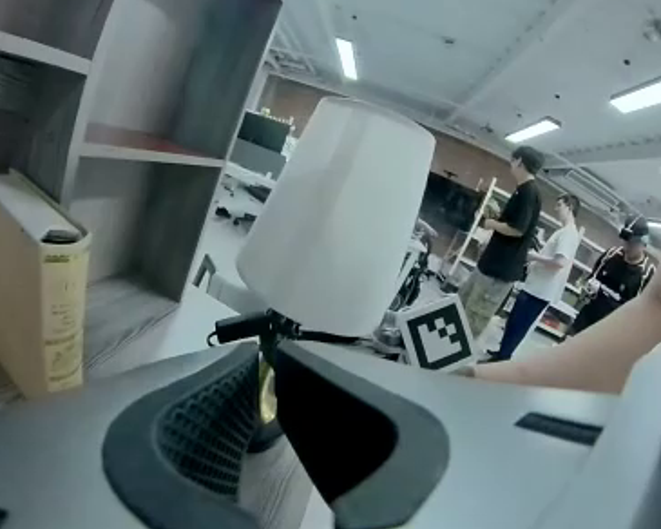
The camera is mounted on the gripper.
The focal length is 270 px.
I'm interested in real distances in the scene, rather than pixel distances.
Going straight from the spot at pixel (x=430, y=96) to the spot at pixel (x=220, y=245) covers 12.7 ft.
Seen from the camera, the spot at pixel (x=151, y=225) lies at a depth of 1.4 ft.
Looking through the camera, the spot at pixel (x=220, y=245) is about 8.3 ft away.
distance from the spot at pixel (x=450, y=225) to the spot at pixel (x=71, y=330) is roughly 16.0 ft
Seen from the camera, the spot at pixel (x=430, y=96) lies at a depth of 12.6 ft.
